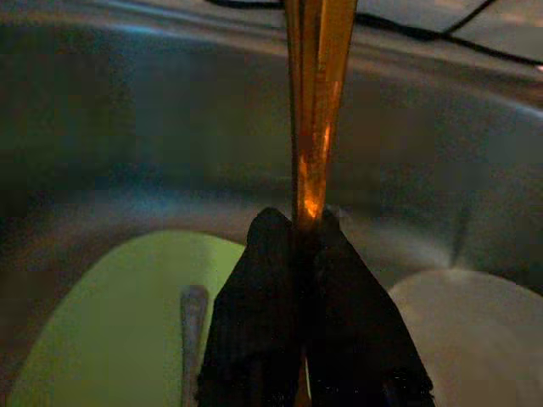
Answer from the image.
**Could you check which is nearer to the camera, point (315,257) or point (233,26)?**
Point (315,257)

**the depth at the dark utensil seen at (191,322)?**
0.251m

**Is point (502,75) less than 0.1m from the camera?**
No

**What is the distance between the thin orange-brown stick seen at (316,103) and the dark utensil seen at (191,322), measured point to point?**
0.225m

